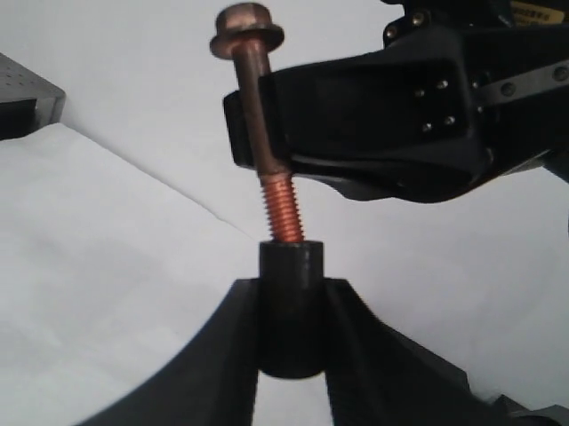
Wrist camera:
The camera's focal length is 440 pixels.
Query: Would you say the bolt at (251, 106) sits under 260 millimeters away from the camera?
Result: yes
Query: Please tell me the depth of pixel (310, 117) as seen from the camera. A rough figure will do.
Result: 138 millimeters
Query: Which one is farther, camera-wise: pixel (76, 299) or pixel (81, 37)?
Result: pixel (81, 37)
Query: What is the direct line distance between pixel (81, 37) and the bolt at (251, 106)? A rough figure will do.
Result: 663 millimeters
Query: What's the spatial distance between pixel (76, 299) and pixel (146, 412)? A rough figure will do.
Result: 464 millimeters
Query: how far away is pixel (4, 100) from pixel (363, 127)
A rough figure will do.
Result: 644 millimeters
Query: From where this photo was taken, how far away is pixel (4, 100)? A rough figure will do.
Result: 621 millimeters
